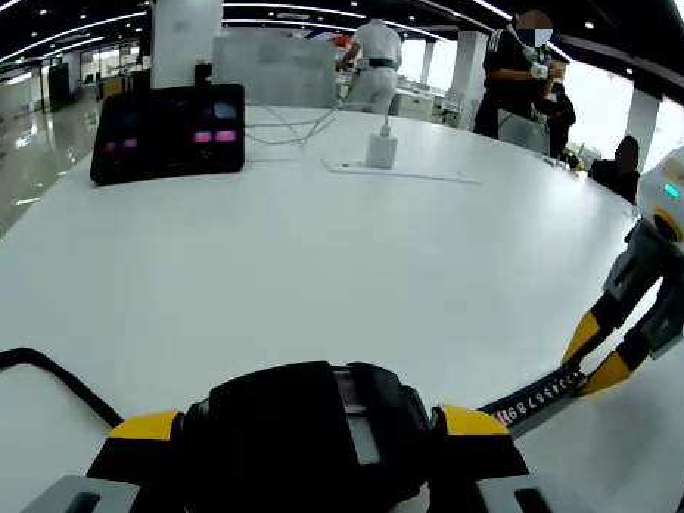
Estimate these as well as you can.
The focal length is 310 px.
**Question:** If I'm looking through this camera, how far away is the point at 385,139?
**Answer:** about 18.4 in

**Question:** Please report the distance between the lens and the point at 431,238.
**Answer:** about 13.2 in

**Question:** If I'm looking through this camera, how far away is the point at 401,282?
**Answer:** about 10.3 in

**Question:** Where along the depth axis is the point at 426,108, counting from the camera?
**Answer:** about 138.7 in

**Question:** If I'm looking through this camera, how far away is the point at 103,307?
**Answer:** about 7.2 in

**Question:** What is the distance between the camera and the point at 205,379?
**Answer:** about 6.2 in

